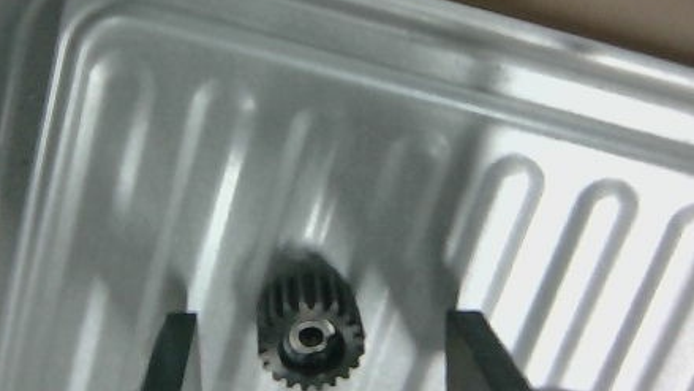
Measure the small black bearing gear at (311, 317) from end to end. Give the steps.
Real size ≈ 2.5 cm
Endpoints: (311, 254), (311, 385)
Size in the image = 385 − 254 = 131 px
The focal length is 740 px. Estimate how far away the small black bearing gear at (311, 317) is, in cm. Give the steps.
Depth = focal length × real size / size in the image = 740 × 2.5 / 131 = 14.1 cm
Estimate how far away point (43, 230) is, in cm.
15.0
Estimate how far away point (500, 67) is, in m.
0.141
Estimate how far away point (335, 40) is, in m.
0.140
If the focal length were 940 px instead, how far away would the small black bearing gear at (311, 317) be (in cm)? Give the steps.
Depth = focal length × real size / size in the image = 940 × 2.5 / 131 = 17.9 cm
